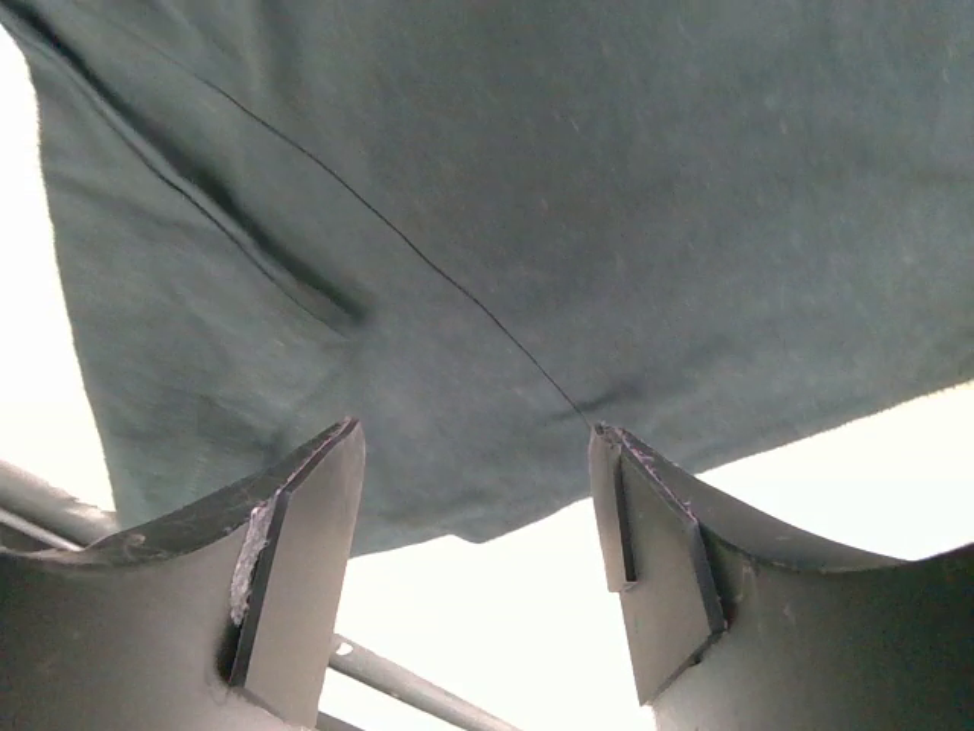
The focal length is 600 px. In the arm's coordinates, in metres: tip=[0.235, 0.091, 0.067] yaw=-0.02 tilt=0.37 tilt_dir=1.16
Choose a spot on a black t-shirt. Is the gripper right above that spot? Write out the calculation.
Black t-shirt: at (484, 229)
Going straight down, the gripper lands at: (456, 333)
Gap right in the picture ≈ 0.009 m
Gap up in the picture ≈ 0.035 m
Picture right, in the arm's axes = (cos(yaw), sin(yaw)) = (cos(-0.02), sin(-0.02)) = (1.000, -0.020)
Picture up, in the arm's axes = (-sin(yaw), cos(yaw)) = (0.020, 1.000)
Move = gap right × picture right + gap up × picture up = 0.009 × (1.000, -0.020) + 0.035 × (0.020, 1.000) = (0.010, 0.035) m
New position = tip + move = (0.235, 0.091) + (0.010, 0.035) = (0.245, 0.126) m
Distance to move = √(0.010² + 0.035²) = 0.036 m
Lined up (within 0.02 m)? 0.036 ≥ 0.02, so no
